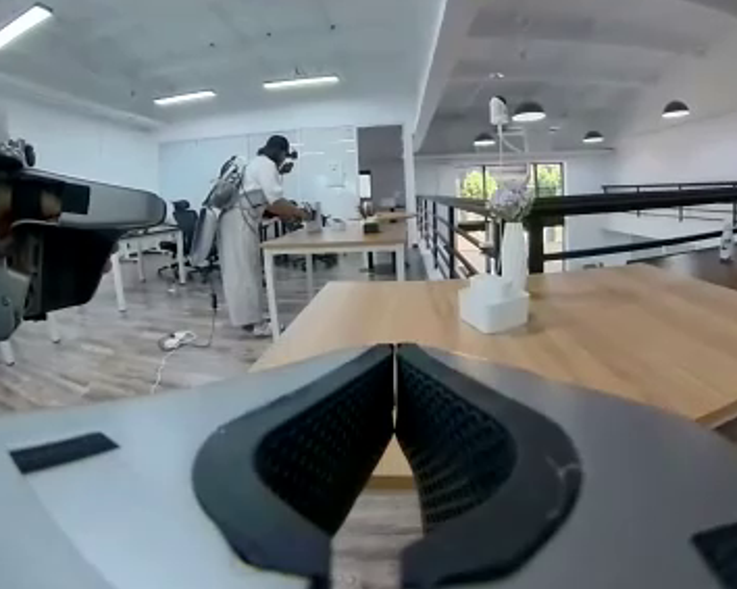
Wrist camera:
What's the camera's distance to the holder at (494,300)? If something is missing from the image, reply "skip".

Close to 0.65 meters.

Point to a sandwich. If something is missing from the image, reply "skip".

skip

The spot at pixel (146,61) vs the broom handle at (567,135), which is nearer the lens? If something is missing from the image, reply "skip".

skip

